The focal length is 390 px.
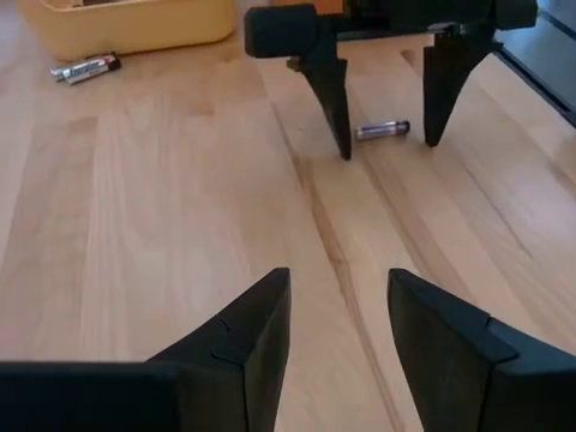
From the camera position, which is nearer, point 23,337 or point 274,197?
point 23,337

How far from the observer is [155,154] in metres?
0.294

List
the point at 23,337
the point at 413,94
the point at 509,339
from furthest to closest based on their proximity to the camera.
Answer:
the point at 413,94, the point at 23,337, the point at 509,339

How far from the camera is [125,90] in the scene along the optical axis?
34.7cm

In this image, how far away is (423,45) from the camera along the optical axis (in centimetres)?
38.9

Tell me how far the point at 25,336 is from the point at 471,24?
0.287 meters

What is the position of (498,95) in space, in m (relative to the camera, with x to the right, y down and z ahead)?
(0.184, -0.106, 0.330)

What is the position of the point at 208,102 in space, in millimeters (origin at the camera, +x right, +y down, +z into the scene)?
(-67, -96, 333)

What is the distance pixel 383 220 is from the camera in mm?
248

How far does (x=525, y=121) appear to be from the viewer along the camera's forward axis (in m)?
0.307

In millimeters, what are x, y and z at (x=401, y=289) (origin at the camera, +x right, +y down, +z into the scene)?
(27, 18, 92)

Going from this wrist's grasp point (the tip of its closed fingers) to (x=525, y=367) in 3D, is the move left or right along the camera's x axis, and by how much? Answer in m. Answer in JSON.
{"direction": "right", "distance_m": 0.019}

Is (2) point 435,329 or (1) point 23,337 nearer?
(2) point 435,329

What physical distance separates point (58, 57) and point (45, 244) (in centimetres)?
21.5

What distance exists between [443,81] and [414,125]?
48 mm

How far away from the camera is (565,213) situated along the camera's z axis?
0.248 metres

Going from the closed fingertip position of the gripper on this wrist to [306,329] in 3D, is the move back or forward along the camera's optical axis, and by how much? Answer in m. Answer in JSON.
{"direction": "forward", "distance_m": 0.095}

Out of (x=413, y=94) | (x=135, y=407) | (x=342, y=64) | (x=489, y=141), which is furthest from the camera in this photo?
(x=413, y=94)

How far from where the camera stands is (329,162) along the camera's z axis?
284mm

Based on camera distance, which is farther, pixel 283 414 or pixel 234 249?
pixel 234 249

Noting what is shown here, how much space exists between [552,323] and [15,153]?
0.374 metres

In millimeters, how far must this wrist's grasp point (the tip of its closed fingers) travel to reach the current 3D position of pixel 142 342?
138

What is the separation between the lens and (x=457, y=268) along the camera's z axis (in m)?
0.224

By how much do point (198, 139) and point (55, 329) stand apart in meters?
0.160

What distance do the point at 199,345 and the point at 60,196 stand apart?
0.250 m

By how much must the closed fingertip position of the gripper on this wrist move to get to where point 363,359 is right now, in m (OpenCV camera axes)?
(0.022, 0.052, 0.084)

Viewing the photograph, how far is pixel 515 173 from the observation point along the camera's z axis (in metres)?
0.271
